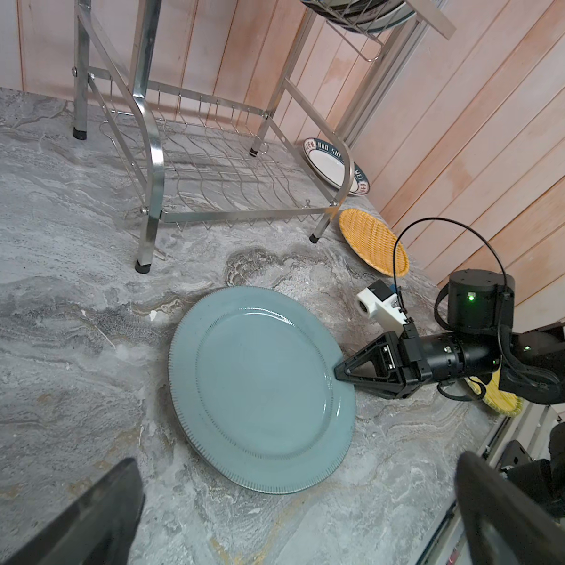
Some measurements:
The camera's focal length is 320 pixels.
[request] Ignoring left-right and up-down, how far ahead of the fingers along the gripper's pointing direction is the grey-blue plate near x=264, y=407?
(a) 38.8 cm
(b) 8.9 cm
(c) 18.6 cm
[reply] c
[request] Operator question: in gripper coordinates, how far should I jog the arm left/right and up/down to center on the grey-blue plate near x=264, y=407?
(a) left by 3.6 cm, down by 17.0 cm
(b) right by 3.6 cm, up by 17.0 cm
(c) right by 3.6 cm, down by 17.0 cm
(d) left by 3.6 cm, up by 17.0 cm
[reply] a
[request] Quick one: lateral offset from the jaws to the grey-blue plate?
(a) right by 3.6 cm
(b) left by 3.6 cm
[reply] b
